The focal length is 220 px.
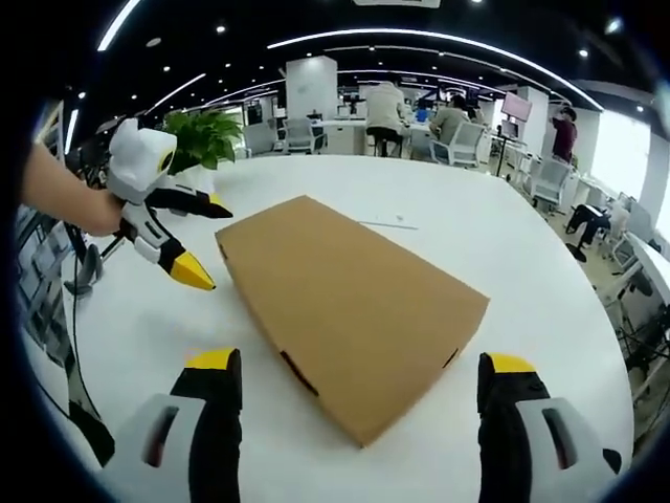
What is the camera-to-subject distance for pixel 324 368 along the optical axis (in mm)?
124

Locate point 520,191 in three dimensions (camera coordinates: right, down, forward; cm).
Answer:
(254.4, -98.4, 253.0)

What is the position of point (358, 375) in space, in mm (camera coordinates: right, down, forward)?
(3, 73, 120)

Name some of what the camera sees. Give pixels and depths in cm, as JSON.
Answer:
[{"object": "table", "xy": [503, 252], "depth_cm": 37.3}]

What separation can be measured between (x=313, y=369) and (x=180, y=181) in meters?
0.730

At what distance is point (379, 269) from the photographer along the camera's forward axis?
198mm

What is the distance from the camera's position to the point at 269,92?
4642mm

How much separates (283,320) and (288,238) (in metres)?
0.112

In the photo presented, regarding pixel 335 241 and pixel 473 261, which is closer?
pixel 335 241

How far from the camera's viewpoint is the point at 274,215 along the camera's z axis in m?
0.285

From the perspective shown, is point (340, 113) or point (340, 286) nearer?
point (340, 286)

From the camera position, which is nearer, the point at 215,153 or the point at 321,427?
the point at 321,427

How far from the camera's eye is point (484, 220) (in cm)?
47.2

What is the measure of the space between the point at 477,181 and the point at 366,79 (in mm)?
6005

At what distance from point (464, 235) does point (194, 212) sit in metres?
0.482

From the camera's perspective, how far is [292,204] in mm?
309

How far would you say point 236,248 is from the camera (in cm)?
22.6

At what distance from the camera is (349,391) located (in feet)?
0.366
